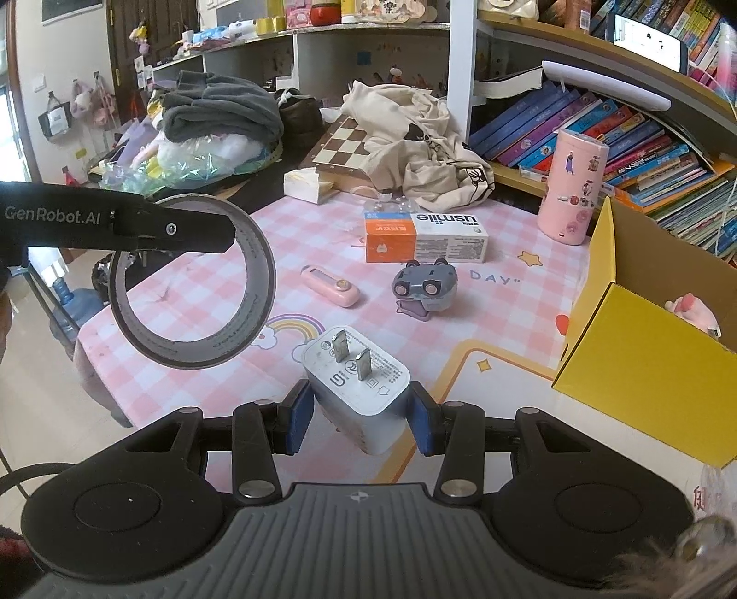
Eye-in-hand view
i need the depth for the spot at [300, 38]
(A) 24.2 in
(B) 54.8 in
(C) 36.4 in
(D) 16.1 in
(A)

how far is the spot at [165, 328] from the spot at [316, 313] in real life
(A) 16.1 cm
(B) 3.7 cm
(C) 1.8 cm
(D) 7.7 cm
(A)

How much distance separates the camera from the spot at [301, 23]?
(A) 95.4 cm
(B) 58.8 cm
(B)

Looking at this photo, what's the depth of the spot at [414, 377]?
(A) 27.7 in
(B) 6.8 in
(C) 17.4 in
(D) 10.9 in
(D)

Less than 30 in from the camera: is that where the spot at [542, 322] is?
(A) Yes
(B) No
(A)

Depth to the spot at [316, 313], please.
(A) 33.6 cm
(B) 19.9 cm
(A)

